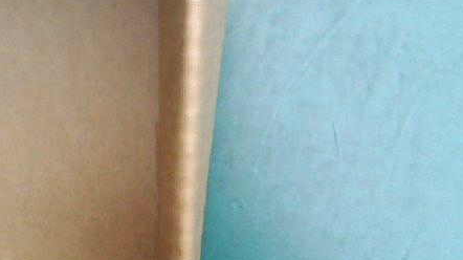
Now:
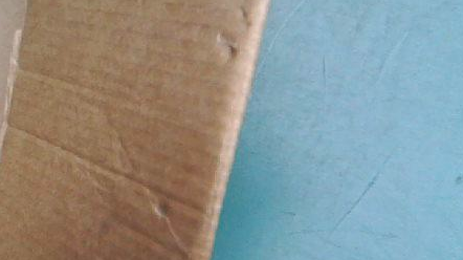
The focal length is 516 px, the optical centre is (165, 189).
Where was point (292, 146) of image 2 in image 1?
[306, 224]
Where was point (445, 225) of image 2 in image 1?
out of view
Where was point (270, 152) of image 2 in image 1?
[281, 232]
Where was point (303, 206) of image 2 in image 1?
out of view
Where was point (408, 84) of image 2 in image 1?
[432, 149]
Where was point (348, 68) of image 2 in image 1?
[362, 134]
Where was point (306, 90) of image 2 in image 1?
[316, 160]
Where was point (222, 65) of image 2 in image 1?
moved
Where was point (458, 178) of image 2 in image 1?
out of view
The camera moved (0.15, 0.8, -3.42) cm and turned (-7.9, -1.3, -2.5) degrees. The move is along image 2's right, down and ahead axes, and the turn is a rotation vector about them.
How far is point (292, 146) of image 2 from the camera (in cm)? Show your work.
Match in image 1: (306, 224)
Lens distortion: small
Without the rotation = (306, 224) rotated by (7.9, 1.3, 2.5) degrees = (318, 159)
Shift in x = 318 - 292 = 26 px
Pixels from centre = 318 - 165 = 153 px
Depth = (focal length * move right - pixels from centre * move ahead) / shift = (516 * 0.15 - 153 * (-3.42)) / 26 = (77.4 - (-523.26)) / 26 = 600.66 / 26 = 23.1 cm
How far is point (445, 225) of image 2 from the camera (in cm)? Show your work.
Match in image 1: out of view, so can't triangulate
Depth ~ 23.2 cm
